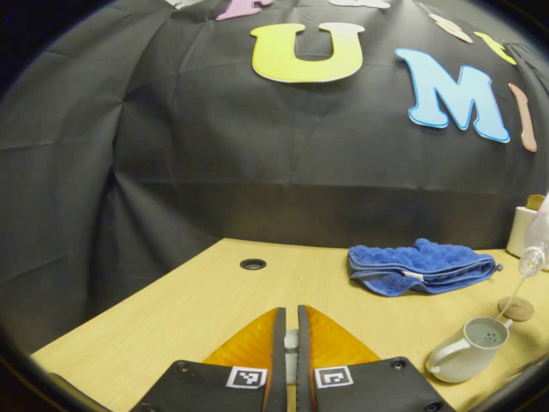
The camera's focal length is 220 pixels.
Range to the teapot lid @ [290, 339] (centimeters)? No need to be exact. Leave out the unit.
9
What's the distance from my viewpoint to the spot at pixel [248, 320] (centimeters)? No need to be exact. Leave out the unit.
27
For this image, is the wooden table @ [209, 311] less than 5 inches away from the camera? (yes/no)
No.
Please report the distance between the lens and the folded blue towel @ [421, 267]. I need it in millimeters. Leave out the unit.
352
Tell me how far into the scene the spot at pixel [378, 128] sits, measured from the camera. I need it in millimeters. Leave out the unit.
481
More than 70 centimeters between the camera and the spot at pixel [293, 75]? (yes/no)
No.
